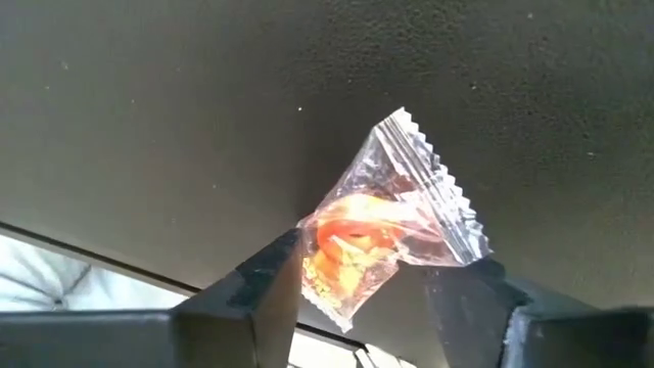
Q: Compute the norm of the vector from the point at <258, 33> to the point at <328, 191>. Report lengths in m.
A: 0.047 meters
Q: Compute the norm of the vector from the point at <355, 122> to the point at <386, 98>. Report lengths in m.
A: 0.010 meters
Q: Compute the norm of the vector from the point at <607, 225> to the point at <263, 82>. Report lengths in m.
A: 0.100 meters
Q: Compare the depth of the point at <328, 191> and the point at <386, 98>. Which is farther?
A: the point at <328, 191>
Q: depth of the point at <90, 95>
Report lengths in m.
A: 0.091 meters
